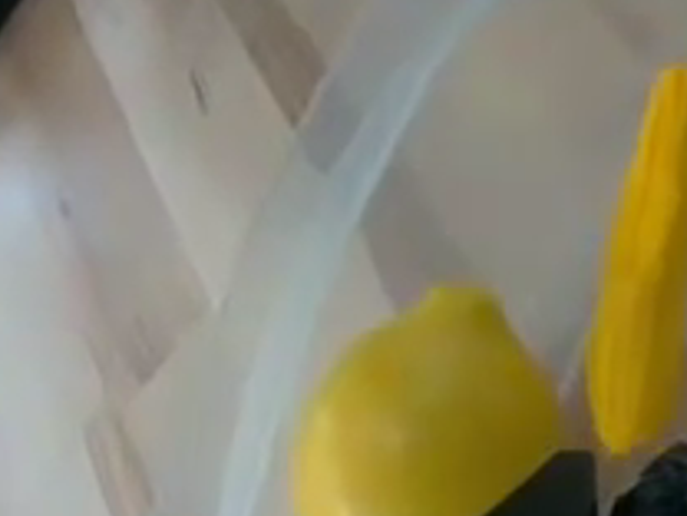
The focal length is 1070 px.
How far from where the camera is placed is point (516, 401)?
16.8 cm

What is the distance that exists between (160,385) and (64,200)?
0.07 metres

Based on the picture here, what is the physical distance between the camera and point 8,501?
31.6 cm

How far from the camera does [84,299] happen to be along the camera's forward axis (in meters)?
0.31

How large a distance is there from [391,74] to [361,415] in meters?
0.10

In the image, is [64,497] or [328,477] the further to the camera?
[64,497]

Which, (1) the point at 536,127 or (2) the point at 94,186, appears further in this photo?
(2) the point at 94,186

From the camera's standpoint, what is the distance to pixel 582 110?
0.20 m

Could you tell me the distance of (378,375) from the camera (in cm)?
17.1

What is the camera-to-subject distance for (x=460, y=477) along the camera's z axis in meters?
0.16

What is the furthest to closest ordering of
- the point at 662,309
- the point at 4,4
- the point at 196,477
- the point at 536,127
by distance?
the point at 4,4 → the point at 196,477 → the point at 536,127 → the point at 662,309

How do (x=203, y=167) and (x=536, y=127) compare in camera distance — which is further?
(x=203, y=167)

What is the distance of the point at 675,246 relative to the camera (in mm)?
167

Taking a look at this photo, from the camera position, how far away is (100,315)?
302 mm

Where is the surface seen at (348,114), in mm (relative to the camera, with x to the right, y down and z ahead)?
(2, -32, 249)

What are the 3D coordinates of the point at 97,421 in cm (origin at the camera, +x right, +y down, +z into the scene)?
(-6.0, 4.2, 29.4)

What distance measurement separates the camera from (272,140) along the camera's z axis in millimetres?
267

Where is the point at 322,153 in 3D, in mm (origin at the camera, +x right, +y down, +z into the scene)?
(-4, -23, 253)

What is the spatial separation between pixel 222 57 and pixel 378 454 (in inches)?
5.88

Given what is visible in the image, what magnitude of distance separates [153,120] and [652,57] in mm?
152

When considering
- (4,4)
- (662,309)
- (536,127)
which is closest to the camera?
(662,309)

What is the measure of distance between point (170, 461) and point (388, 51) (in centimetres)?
11.0
